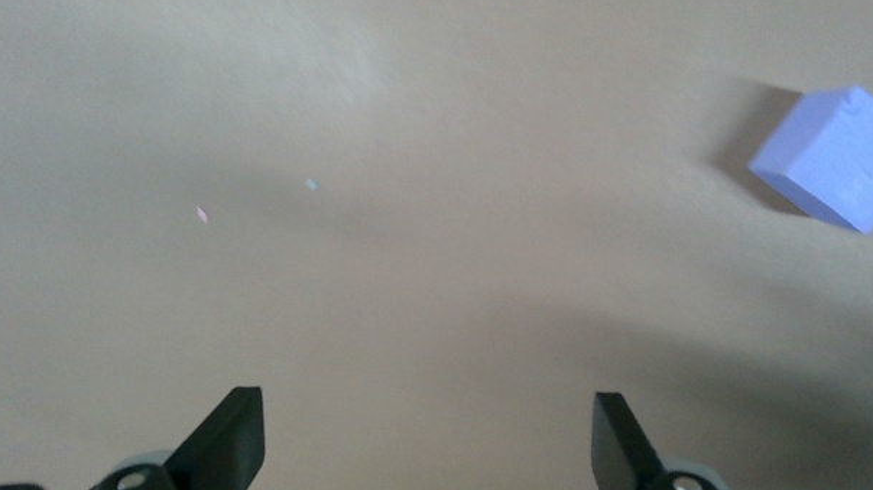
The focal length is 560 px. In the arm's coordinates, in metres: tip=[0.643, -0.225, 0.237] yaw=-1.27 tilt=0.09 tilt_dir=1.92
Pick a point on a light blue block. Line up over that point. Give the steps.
Light blue block: pixel (843, 158)
Spot straight below the gripper: (480, 263)
Offset right in the picture ≈ 0.210 m
Offset up in the picture ≈ 0.073 m
Picture right, in the arm's axes = (cos(yaw), sin(yaw)) = (cos(-1.27), sin(-1.27)) = (0.296, -0.955)
Picture up, in the arm's axes = (-sin(yaw), cos(yaw)) = (0.955, 0.296)
Move = offset right * picture right + offset up * picture up = 0.210 * (0.296, -0.955) + 0.073 * (0.955, 0.296) = (0.132, -0.179) m
Goal = tip + move = (0.643, -0.225) + (0.132, -0.179) = (0.775, -0.404) m
Distance to move = sqrt(0.132^2 + (-0.179)^2) = 0.222 m
Lined up before moving (within 0.02 m)? 0.222 >= 0.02, so no
